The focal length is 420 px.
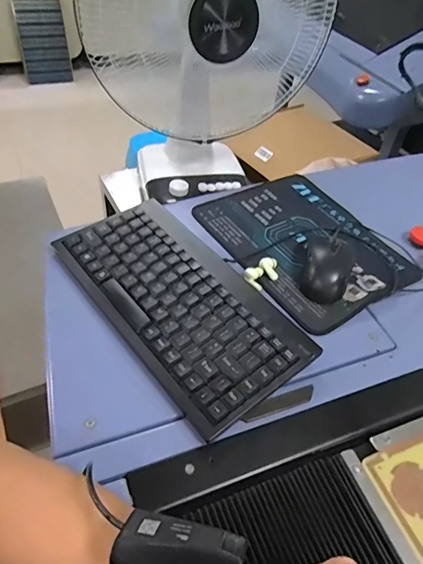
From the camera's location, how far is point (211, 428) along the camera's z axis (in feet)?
1.186

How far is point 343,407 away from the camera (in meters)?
0.407

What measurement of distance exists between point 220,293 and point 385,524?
0.823 ft

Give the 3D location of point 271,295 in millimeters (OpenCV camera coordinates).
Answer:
(70, 16, 498)

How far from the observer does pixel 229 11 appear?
0.743 m

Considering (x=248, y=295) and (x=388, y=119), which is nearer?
(x=248, y=295)

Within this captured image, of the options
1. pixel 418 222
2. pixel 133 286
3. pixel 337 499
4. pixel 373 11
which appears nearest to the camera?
pixel 337 499

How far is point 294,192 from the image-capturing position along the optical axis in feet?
2.117

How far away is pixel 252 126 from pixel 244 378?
758 mm

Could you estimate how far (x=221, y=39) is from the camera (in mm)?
742

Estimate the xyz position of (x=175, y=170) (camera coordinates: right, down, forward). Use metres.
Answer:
(-0.092, -0.285, 1.086)

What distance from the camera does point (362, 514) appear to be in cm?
34.2

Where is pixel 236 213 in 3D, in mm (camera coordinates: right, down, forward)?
(35, -96, 593)

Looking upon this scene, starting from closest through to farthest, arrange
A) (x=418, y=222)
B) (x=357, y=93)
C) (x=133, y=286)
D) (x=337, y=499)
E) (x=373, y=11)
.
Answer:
(x=337, y=499)
(x=133, y=286)
(x=418, y=222)
(x=357, y=93)
(x=373, y=11)

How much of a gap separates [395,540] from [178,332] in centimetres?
25.1

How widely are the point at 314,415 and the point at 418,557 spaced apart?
0.424 ft

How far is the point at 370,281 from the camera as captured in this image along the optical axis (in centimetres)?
52.1

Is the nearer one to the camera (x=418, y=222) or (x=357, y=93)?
(x=418, y=222)

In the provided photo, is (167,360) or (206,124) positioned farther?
(206,124)

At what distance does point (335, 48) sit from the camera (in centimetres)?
137.3

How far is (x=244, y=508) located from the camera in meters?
0.334

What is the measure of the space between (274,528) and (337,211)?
437mm

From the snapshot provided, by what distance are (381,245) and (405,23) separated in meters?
1.341
